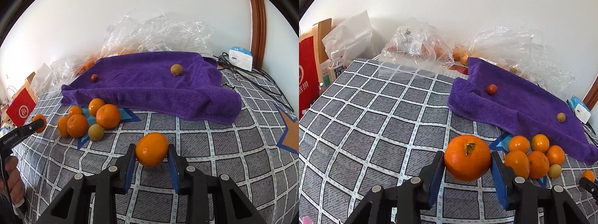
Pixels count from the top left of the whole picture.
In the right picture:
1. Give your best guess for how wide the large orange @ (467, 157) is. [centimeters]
3.9 centimeters
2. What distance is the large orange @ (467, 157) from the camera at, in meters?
0.101 meters
